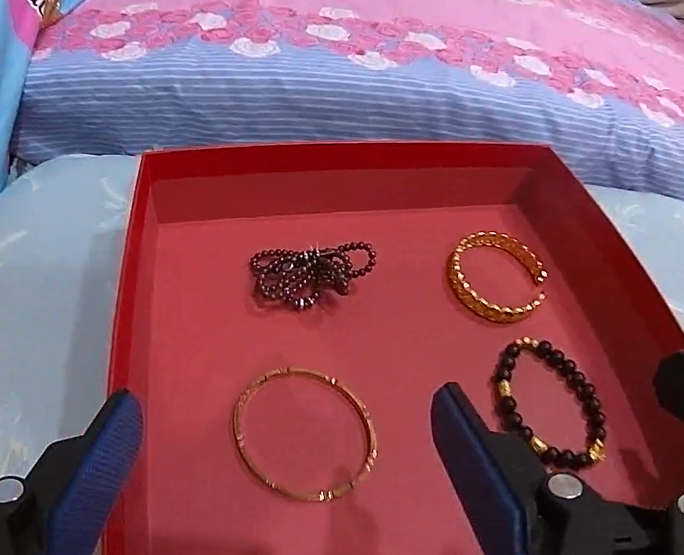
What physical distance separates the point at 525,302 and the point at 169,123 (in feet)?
0.893

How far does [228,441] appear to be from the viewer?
182mm

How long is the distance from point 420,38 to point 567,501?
416 mm

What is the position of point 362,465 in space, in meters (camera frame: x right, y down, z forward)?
(0.009, 0.075, 0.184)

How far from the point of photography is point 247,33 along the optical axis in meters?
0.355

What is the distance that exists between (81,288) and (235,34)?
0.250 m

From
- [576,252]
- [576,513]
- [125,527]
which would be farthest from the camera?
[576,252]

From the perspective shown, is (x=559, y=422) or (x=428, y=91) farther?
(x=428, y=91)

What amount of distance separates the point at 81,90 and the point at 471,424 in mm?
351

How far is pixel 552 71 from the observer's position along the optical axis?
0.403 metres

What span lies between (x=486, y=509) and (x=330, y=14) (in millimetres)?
441

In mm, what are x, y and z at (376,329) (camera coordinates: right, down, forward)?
(16, 25, 229)

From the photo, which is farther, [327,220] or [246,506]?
[327,220]

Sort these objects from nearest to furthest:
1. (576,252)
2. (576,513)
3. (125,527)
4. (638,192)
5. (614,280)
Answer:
(576,513) → (125,527) → (614,280) → (576,252) → (638,192)

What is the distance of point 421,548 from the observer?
6.40 inches

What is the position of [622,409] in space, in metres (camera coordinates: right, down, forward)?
(0.145, 0.067, 0.211)

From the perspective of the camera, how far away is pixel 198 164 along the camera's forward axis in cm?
23.3

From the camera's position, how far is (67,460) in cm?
7.8

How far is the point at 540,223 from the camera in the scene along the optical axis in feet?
0.933

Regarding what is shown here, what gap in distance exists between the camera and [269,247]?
25.4 cm

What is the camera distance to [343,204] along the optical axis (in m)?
0.273

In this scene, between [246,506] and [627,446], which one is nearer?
[246,506]

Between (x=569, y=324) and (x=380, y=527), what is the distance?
15.0cm
